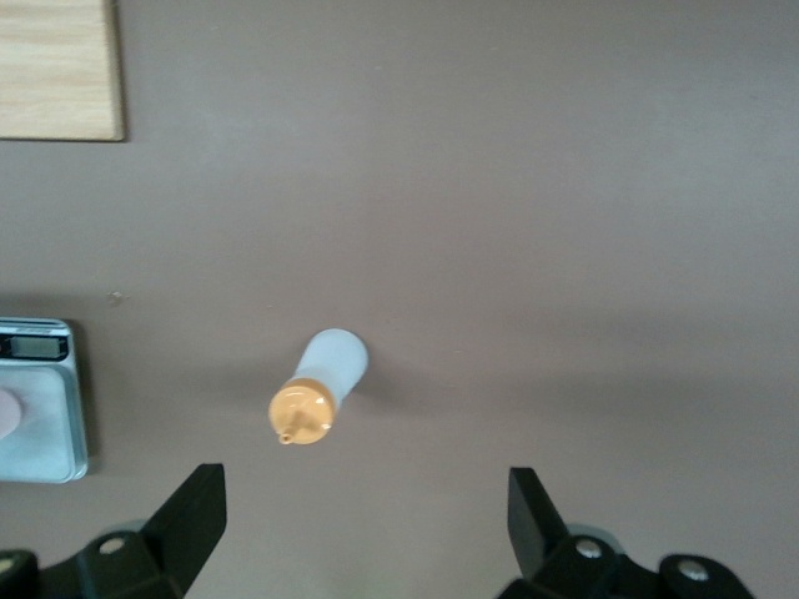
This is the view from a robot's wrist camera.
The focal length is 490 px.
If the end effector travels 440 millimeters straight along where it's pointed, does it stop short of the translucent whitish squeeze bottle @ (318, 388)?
No
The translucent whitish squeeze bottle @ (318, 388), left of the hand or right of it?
Should be left.
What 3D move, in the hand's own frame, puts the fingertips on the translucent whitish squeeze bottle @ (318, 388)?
Move 57 millimeters to the left, 41 millimeters down and 238 millimeters forward.
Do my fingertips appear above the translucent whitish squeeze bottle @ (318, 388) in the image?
No.
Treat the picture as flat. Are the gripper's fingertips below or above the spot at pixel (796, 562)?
The gripper's fingertips appear above the spot at pixel (796, 562) in the picture.
